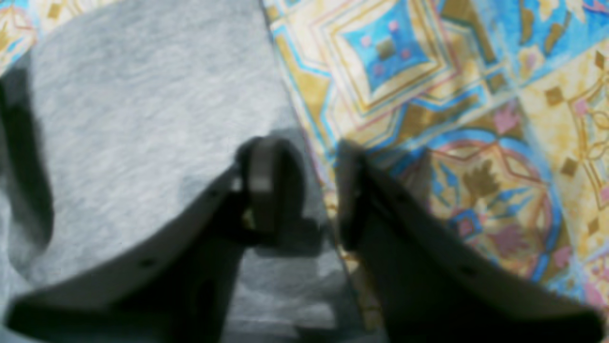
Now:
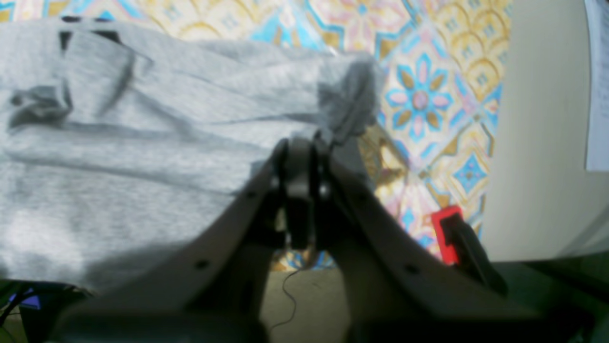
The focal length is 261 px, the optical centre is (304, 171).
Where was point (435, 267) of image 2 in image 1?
on the gripper
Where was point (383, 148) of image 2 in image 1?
out of view
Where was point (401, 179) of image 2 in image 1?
out of view
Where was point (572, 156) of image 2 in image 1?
out of view
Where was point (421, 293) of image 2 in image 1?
on the gripper
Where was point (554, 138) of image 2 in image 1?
out of view
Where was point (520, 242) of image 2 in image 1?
out of view
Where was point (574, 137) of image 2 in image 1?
out of view
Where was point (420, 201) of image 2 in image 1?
out of view
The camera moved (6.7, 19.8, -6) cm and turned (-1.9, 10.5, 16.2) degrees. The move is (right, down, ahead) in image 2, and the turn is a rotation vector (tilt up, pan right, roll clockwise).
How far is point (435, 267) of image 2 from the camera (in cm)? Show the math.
In image 1: it moves with the camera, so can't triangulate
Depth: about 5.8 cm
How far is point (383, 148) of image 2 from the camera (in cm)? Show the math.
In image 1: out of view, so can't triangulate
Depth: about 23.6 cm
